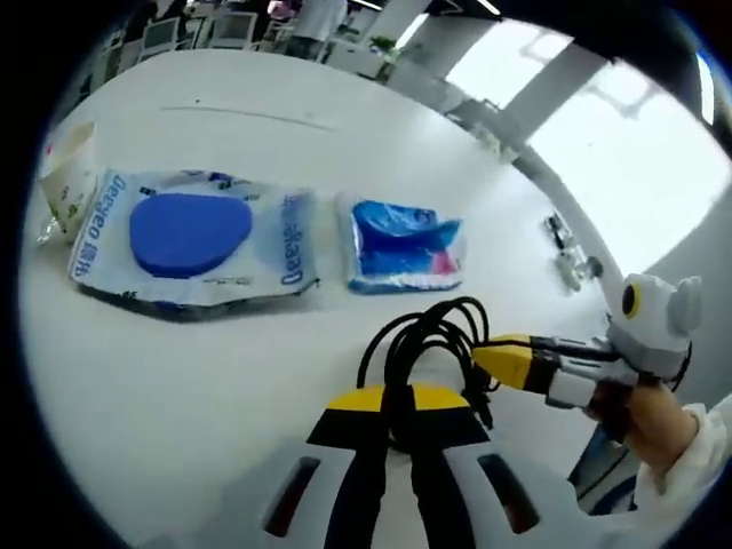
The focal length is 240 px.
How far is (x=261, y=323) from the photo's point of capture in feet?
0.46

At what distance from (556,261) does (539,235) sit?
0.302ft

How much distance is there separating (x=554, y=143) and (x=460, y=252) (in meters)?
2.51

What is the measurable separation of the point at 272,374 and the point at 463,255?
0.23m

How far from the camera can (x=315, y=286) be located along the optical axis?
0.574 feet

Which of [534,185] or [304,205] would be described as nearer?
[304,205]

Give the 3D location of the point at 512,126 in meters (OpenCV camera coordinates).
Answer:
(1.208, -1.507, 1.791)

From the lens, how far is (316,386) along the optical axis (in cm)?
13.8

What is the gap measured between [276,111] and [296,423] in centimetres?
39.5

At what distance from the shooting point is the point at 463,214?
1.217 feet

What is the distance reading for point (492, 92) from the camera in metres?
2.35

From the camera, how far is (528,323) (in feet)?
1.02

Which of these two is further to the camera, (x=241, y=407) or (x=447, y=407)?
(x=241, y=407)

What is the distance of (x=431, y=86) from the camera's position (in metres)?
1.43

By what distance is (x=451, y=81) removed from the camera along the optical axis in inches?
120.14

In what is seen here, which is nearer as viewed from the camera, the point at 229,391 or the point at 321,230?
the point at 229,391

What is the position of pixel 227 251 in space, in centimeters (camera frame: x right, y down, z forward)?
(-11.1, -2.0, 13.9)
